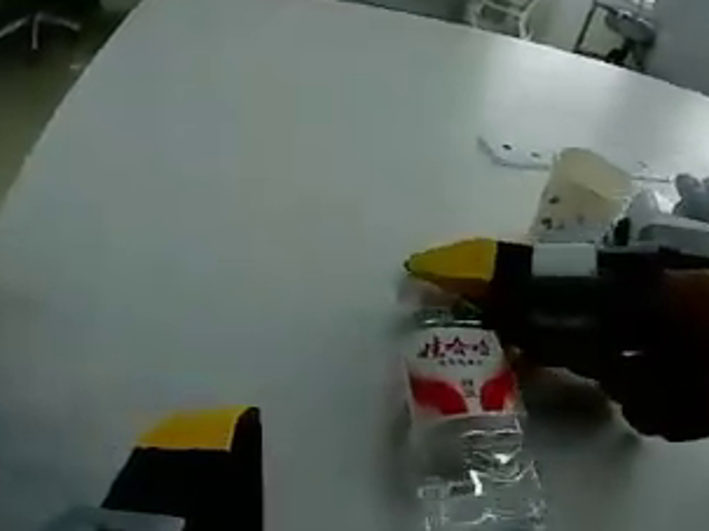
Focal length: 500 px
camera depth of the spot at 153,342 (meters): 0.251
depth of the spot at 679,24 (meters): 2.364
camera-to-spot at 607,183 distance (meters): 0.346
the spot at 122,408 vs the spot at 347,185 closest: spot at 122,408
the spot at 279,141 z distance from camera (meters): 0.429
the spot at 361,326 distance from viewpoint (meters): 0.290
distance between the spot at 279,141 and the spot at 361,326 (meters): 0.212
